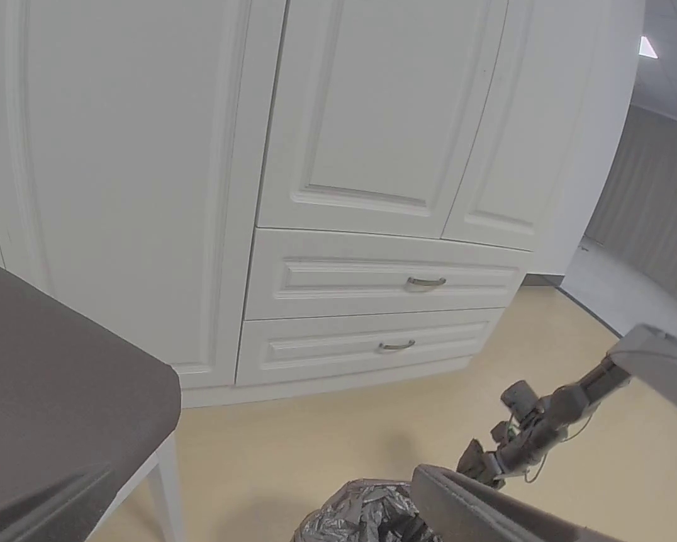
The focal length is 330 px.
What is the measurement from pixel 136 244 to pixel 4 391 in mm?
317

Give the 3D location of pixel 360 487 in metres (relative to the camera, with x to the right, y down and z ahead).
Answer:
(0.038, 0.267, 0.361)

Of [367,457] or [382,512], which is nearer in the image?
[382,512]

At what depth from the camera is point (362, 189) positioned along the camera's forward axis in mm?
560

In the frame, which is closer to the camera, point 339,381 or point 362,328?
point 362,328

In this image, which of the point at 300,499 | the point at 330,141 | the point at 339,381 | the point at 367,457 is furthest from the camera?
the point at 339,381

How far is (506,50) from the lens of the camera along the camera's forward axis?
0.547 m

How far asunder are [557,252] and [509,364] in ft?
4.243

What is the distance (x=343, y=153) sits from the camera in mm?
512

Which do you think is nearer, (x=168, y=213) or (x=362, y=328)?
(x=168, y=213)

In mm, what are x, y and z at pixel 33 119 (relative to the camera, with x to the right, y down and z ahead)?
(-366, -210, 279)

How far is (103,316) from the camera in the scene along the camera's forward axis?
0.445 metres

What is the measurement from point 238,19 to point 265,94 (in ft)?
0.347

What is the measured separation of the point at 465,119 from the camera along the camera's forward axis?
1.919ft

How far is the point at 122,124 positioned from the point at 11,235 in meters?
0.235

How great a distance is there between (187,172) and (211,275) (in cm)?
17.3

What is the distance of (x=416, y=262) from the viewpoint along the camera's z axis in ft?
2.289

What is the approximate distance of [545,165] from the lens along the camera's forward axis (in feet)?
2.447

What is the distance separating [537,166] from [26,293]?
97.2cm

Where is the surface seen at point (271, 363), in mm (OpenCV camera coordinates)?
(-139, 197, 666)

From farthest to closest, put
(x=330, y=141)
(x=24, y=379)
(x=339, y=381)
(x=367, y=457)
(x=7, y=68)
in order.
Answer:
(x=339, y=381)
(x=367, y=457)
(x=330, y=141)
(x=7, y=68)
(x=24, y=379)

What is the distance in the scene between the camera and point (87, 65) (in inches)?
11.35

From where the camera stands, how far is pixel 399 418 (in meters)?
0.811
